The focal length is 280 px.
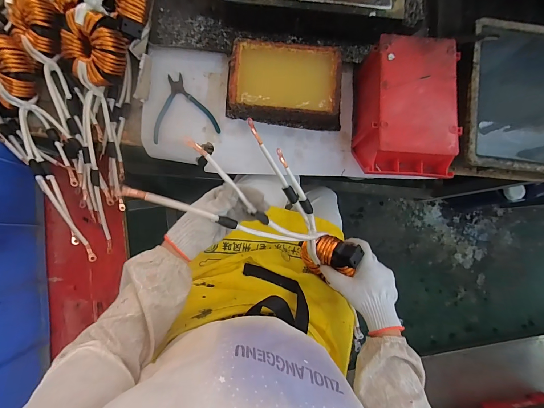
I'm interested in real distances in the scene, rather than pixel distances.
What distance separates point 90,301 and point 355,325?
567 millimetres

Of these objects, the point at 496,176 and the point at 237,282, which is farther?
the point at 496,176

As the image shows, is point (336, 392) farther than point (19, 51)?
No

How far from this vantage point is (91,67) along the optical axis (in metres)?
0.492

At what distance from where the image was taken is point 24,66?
0.500 metres

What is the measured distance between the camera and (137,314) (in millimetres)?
358

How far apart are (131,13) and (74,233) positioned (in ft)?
1.362

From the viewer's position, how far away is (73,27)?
0.481m

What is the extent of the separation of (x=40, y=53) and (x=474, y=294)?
1.787m

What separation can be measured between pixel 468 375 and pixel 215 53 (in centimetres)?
154.4

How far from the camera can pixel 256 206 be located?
0.410m

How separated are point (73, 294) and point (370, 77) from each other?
73.4 cm

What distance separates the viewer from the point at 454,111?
464 millimetres

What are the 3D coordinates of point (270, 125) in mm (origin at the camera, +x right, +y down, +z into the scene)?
(-4, -163, 577)

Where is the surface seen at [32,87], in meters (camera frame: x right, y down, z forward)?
(-0.453, -0.220, 0.526)

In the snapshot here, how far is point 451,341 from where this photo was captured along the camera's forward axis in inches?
50.39

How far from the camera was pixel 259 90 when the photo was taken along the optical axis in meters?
0.559

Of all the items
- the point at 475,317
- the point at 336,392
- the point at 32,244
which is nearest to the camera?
the point at 336,392

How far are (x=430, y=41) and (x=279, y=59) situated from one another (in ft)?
0.867

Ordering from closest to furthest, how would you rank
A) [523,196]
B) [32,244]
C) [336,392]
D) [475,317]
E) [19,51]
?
[336,392] < [19,51] < [32,244] < [523,196] < [475,317]

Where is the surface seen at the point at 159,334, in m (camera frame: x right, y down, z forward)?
(-0.156, 0.181, 0.388)

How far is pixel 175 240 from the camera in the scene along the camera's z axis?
0.407 metres

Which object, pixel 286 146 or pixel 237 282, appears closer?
pixel 237 282
